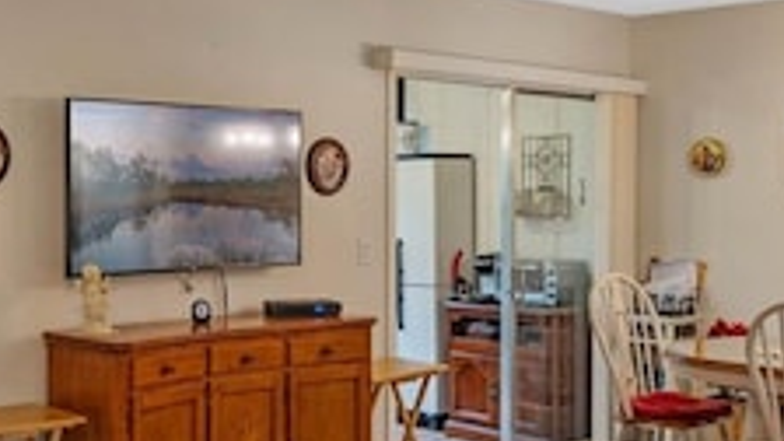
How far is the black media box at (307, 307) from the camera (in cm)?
479.3
